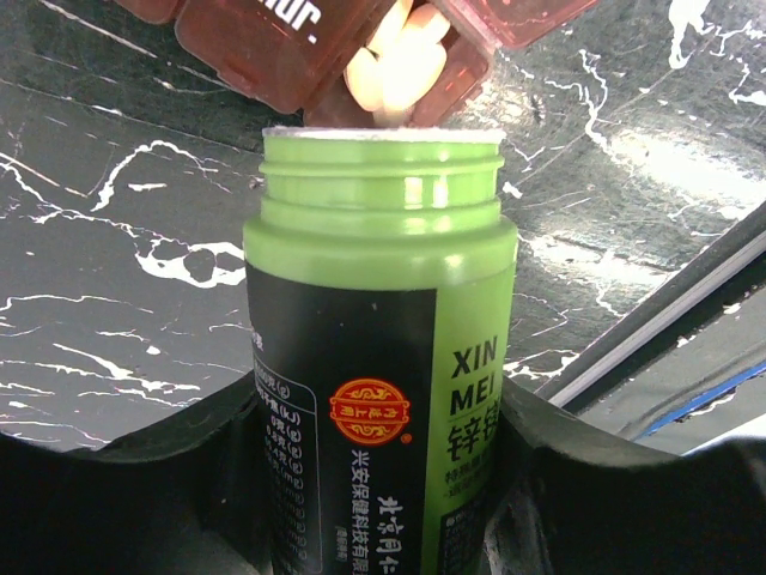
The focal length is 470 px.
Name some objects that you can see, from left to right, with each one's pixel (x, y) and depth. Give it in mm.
- brown plastic pill box: [291, 56], 93 mm
- yellow pill: [362, 77], 101 mm
- yellow pill: [393, 23], 96 mm
- yellow pill: [413, 65], 101 mm
- yellow pill: [433, 26], 97 mm

